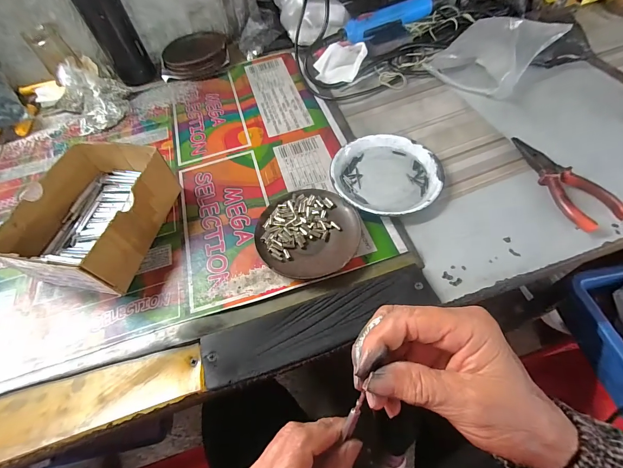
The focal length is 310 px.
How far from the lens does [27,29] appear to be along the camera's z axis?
0.488 m

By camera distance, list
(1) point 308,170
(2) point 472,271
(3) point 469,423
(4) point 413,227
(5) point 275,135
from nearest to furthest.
(3) point 469,423, (2) point 472,271, (4) point 413,227, (1) point 308,170, (5) point 275,135

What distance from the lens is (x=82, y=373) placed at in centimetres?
29.2

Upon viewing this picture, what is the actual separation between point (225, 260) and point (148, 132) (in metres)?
0.285

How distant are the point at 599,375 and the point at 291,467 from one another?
1.457ft

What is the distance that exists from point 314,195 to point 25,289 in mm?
348

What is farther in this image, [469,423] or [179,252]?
[179,252]

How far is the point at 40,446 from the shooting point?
0.850 ft

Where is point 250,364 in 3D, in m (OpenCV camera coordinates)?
(-0.055, 0.117, 0.278)

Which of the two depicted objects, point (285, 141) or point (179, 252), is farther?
point (285, 141)

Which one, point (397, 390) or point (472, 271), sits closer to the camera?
point (397, 390)

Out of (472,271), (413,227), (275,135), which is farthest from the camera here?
(275,135)

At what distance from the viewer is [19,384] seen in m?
0.290

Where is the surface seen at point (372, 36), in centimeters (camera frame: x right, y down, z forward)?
(10.0, -32.7, 51.0)

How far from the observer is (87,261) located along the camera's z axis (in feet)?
0.923

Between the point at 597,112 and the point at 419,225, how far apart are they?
33.1 centimetres

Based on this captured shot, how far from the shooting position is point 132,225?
1.079ft

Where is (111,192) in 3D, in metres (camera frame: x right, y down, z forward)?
(-0.267, -0.055, 0.406)

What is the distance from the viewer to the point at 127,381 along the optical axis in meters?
0.284

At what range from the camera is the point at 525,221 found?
0.348 metres

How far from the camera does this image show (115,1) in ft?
1.576

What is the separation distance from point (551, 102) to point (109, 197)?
2.085 feet

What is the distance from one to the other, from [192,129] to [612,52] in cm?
69.8
